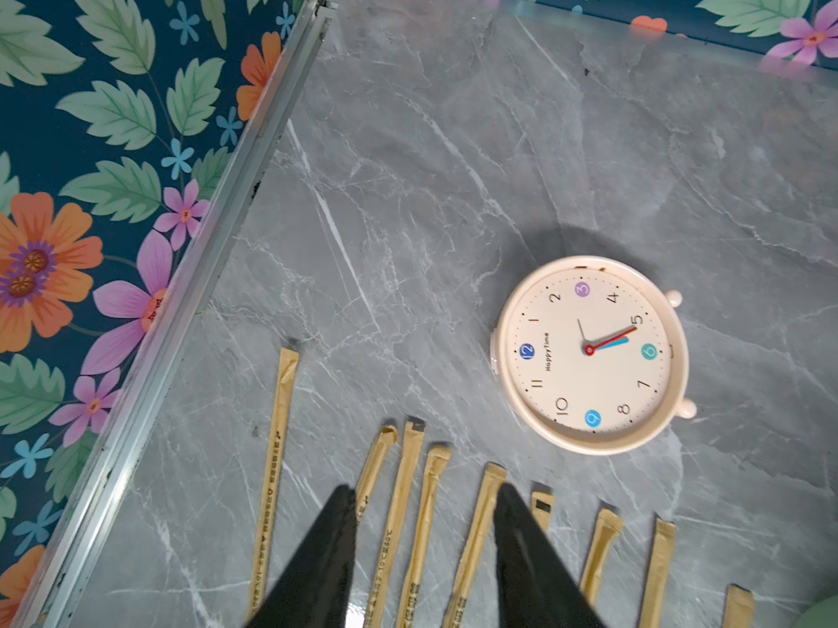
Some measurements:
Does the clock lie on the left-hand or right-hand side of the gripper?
right
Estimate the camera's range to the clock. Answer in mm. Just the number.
267
